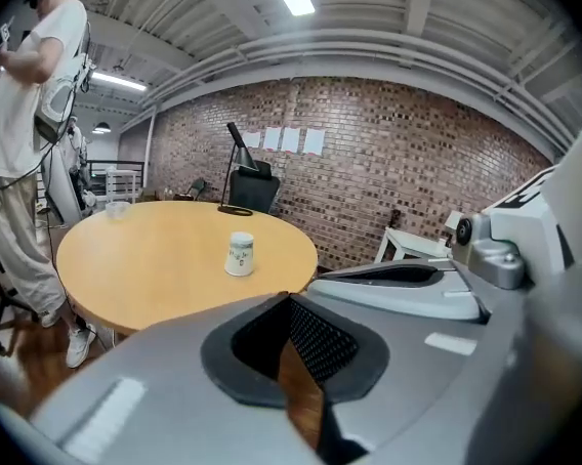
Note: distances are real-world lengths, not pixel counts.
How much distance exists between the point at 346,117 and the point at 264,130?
3.437 ft

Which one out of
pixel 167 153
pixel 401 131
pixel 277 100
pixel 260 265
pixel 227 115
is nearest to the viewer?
pixel 260 265

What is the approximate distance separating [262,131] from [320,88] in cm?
91.8

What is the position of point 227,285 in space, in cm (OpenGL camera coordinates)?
(-13.7, -11.8, -32.0)

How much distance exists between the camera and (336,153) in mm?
1533

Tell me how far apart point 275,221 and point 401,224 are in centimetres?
139.1

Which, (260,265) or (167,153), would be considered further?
(167,153)

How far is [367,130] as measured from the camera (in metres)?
1.357

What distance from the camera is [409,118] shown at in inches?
45.65

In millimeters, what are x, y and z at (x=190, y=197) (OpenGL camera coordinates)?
(-1668, 562, -2232)

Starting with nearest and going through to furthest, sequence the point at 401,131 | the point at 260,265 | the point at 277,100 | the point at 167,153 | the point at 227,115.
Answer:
the point at 260,265 → the point at 401,131 → the point at 277,100 → the point at 227,115 → the point at 167,153

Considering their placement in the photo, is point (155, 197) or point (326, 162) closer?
point (326, 162)

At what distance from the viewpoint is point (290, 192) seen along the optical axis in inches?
72.03

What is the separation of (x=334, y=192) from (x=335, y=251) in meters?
0.687

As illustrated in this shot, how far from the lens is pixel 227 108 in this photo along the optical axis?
1900 millimetres

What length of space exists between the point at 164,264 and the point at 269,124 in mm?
2059

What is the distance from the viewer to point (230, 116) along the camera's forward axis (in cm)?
191.6

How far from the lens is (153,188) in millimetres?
3166

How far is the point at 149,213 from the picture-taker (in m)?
0.576

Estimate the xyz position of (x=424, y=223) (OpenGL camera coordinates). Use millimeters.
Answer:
(1431, 67, -1362)

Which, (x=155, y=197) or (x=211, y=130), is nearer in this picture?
(x=211, y=130)

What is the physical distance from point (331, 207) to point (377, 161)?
27.85 inches

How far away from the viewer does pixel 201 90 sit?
198.9 centimetres
